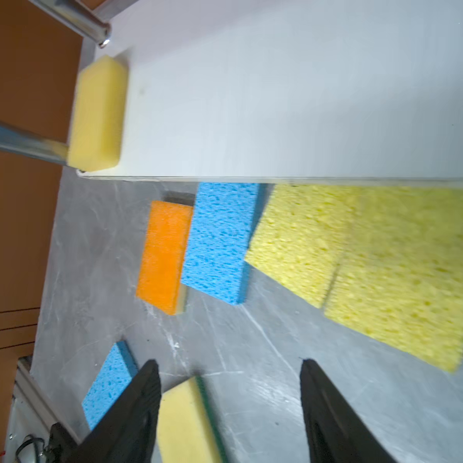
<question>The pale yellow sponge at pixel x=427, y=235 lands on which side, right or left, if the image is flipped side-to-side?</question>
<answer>left</answer>
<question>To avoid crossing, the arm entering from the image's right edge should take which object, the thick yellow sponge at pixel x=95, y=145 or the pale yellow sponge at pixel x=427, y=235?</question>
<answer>the pale yellow sponge</answer>
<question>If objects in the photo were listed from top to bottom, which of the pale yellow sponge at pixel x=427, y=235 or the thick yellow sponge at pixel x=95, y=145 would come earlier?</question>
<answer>the thick yellow sponge</answer>
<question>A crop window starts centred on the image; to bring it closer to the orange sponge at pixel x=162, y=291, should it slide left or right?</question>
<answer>left</answer>
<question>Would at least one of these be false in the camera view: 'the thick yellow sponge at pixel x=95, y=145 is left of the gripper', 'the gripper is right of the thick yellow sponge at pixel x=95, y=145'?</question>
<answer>no</answer>
